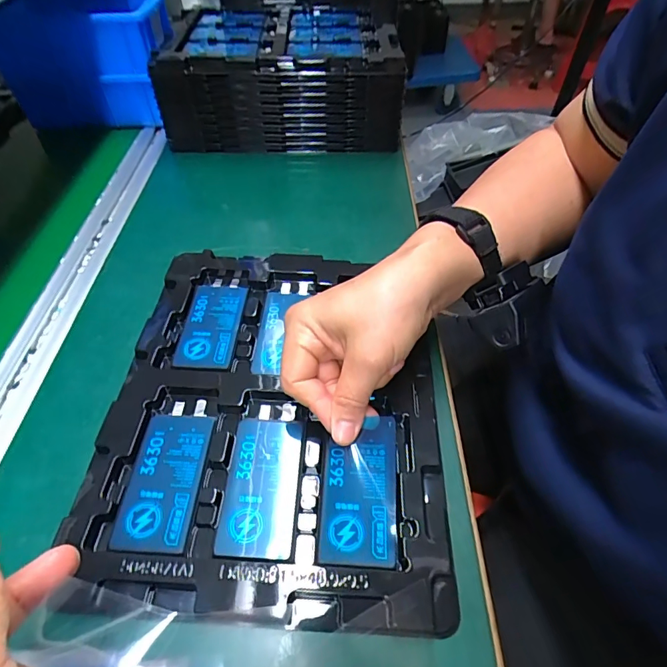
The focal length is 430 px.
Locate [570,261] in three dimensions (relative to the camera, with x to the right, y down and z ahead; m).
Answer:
(0.150, -0.045, 0.275)

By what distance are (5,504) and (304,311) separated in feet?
0.703

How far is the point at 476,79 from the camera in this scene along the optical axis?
7.206 ft

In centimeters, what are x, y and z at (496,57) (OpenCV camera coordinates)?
(88.4, -150.0, 236.9)

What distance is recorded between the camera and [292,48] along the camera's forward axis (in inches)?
18.73

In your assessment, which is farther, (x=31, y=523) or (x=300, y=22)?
(x=300, y=22)

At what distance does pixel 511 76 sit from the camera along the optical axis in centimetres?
230.8

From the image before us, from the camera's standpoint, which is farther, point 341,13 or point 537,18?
point 537,18

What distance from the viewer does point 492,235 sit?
29.0 centimetres

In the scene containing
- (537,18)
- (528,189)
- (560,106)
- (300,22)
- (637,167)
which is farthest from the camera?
(537,18)

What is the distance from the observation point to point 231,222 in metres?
0.441

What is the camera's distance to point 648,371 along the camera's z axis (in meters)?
0.216

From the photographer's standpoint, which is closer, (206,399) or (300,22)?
(206,399)

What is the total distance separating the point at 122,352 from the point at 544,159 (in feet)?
1.157

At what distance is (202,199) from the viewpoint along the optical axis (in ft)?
1.534

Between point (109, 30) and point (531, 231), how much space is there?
0.497 m

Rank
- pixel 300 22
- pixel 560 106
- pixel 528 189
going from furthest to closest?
pixel 560 106 > pixel 300 22 > pixel 528 189

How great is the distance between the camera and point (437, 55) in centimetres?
213.2

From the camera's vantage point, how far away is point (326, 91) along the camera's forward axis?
1.566ft

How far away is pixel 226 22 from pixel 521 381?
0.544 m

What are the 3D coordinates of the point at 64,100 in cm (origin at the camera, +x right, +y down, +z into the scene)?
(-33.2, -28.7, 53.1)

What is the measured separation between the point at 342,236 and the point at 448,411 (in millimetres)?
208

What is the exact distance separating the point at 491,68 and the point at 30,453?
8.962 feet
